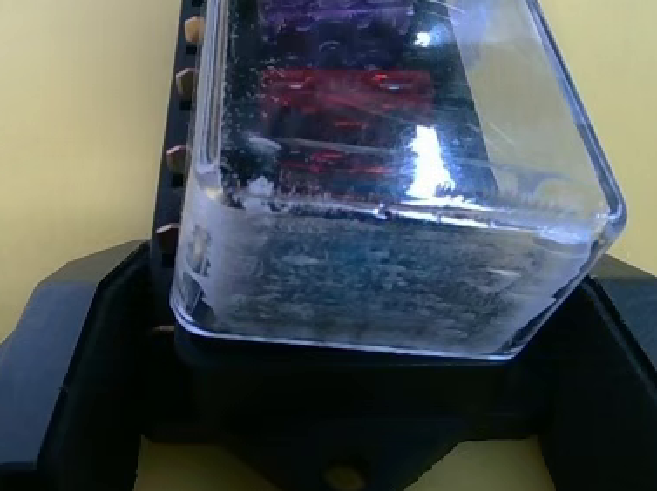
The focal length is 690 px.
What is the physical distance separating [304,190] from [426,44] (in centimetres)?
3.1

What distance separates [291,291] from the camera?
69mm

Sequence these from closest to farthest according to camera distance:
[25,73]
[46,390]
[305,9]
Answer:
1. [46,390]
2. [305,9]
3. [25,73]

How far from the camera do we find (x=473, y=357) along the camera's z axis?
78 mm

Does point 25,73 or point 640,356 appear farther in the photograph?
point 25,73

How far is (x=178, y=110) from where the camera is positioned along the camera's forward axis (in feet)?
0.387

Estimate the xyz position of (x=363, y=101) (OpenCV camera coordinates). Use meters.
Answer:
(0.004, -0.015, 0.073)

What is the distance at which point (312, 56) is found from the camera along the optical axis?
0.078m

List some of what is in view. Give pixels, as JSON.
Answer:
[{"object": "clear cover", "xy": [405, 138]}]

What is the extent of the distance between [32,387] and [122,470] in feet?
0.062

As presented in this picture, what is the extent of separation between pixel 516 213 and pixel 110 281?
4.4 centimetres

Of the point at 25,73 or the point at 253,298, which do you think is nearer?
the point at 253,298

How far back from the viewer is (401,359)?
77 mm

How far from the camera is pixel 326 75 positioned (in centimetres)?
7.5

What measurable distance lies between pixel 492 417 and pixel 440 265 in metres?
0.026

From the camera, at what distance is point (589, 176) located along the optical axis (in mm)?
69

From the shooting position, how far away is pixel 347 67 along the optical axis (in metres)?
0.077

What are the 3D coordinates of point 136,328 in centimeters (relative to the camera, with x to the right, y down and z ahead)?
(-2.3, 1.0, 8.1)
